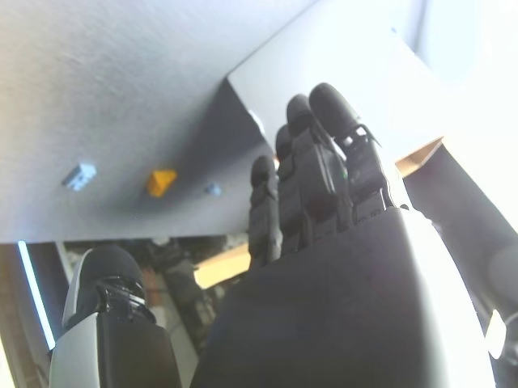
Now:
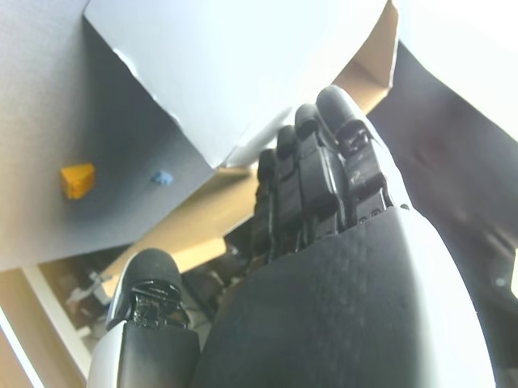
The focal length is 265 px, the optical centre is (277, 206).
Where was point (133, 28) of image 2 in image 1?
[267, 102]
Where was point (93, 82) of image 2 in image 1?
[207, 118]
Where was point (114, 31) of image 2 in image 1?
[251, 99]
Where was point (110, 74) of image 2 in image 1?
[220, 114]
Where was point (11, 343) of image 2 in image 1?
[38, 306]
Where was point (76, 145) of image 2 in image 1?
[173, 157]
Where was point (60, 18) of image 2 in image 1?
[210, 77]
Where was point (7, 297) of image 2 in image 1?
[41, 262]
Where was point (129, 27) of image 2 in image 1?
[264, 100]
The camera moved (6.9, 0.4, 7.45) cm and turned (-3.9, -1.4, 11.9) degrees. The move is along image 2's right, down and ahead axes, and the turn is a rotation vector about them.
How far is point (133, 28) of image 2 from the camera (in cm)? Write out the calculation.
In image 1: (267, 102)
Lens distortion: small
With the camera's turn undone = (267, 102) rotated by (3.9, 1.4, -11.9) degrees = (250, 85)
Shift in x = 250 − 133 = 117 px
Pixels from centre = 250 − 277 = -27 px
Depth = (focal length × move right − pixels from centre × move ahead) ÷ shift = (265 × 6.9 − (-27) × 7.45) ÷ 117 = (1828.5 − (-201.15)) ÷ 117 = 2029.65 ÷ 117 = 17.3 cm
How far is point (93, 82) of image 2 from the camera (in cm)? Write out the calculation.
In image 1: (207, 118)
Lens distortion: small
With the camera's turn undone = (207, 118) rotated by (3.9, 1.4, -11.9) degrees = (194, 114)
Shift in x = 194 − 93 = 101 px
Pixels from centre = 194 − 277 = -83 px
Depth = (focal length × move right − pixels from centre × move ahead) ÷ shift = (265 × 6.9 − (-83) × 7.45) ÷ 101 = (1828.5 − (-618.35)) ÷ 101 = 2446.85 ÷ 101 = 24.2 cm
